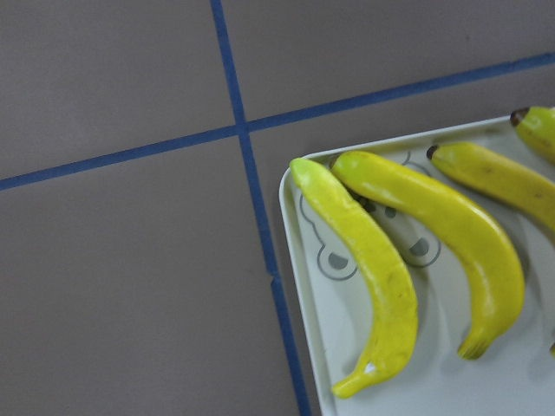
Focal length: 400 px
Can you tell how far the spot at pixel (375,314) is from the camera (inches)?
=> 12.4 inches
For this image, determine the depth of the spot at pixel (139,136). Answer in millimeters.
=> 372 millimeters
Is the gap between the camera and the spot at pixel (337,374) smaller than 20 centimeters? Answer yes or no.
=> No
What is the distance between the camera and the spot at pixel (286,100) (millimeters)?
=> 357 millimeters
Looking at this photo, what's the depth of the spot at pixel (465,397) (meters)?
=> 0.328 meters
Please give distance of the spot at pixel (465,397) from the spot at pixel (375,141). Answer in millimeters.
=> 222 millimeters
